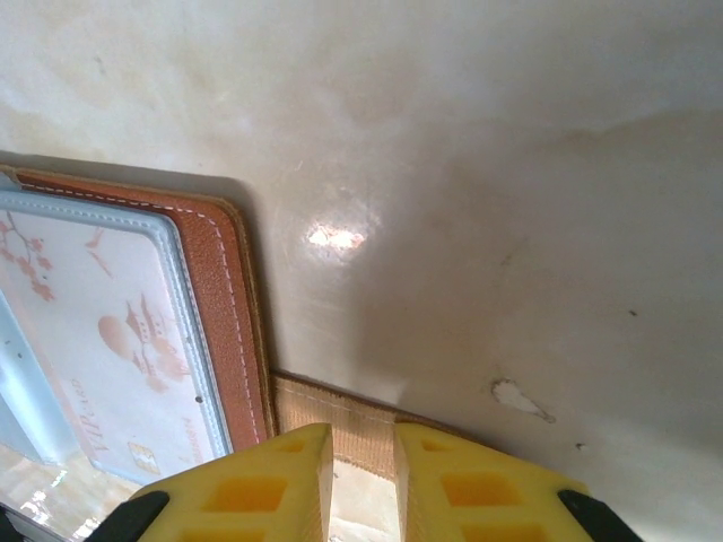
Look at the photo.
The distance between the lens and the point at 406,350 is 8.2 cm.
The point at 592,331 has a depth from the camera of 6.6 cm.
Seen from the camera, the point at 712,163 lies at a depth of 5.0 cm.
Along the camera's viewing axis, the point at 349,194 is 7.1 cm out.
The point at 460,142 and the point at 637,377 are 4.4 cm apart.
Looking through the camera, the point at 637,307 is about 6.1 cm away.
